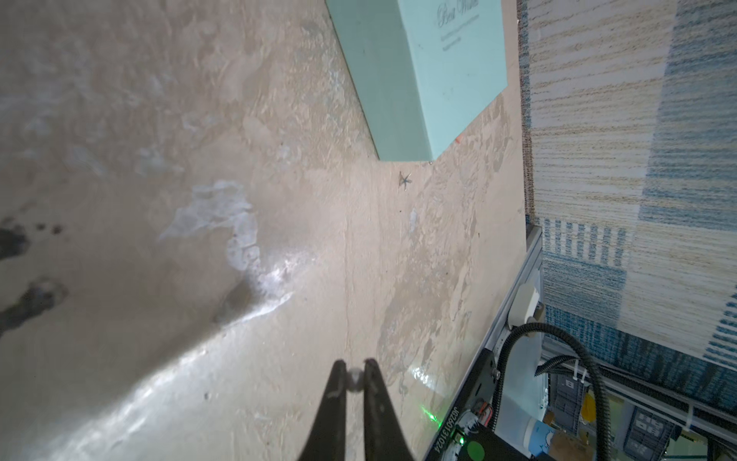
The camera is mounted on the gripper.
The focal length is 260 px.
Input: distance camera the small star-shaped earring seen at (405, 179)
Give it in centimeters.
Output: 16.0 cm
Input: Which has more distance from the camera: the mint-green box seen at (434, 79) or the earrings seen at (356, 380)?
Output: the mint-green box
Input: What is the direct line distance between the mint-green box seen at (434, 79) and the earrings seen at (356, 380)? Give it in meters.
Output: 0.114 m
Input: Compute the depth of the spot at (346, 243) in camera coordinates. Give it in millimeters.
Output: 138 mm
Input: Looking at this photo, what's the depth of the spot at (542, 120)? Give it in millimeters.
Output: 308 mm
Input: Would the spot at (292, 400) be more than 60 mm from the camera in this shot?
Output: yes
